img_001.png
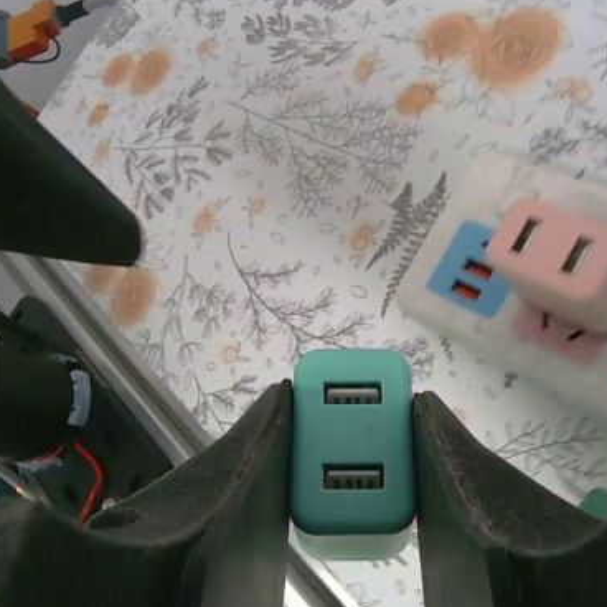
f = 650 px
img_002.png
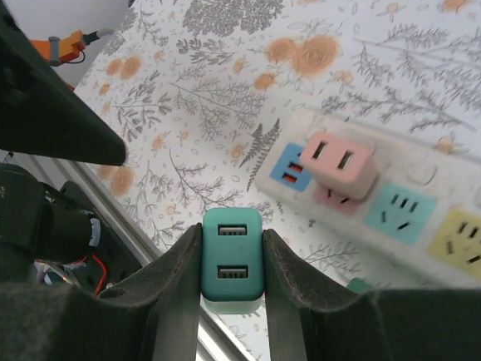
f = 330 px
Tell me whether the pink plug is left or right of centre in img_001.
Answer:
Right.
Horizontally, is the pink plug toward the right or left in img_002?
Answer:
Right.
